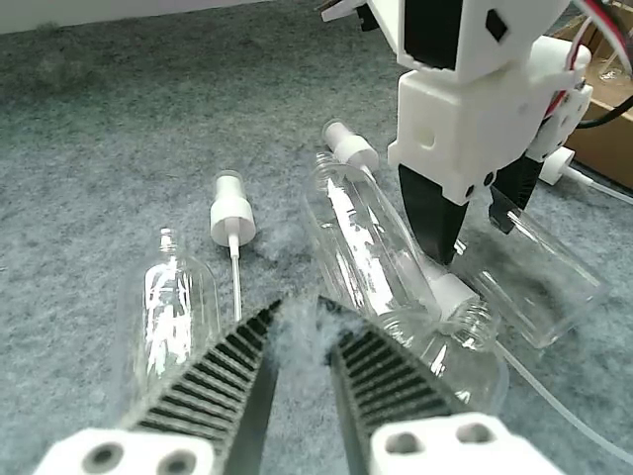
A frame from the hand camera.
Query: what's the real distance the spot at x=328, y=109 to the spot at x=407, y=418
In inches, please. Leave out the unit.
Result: 10.3
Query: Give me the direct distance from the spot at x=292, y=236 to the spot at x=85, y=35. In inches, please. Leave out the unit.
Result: 10.6
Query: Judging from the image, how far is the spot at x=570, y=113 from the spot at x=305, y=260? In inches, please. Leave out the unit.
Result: 5.3
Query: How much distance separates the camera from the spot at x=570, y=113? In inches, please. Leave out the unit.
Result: 6.9
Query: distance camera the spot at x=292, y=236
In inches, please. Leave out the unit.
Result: 9.6
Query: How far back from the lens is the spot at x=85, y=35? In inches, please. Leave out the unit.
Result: 14.4
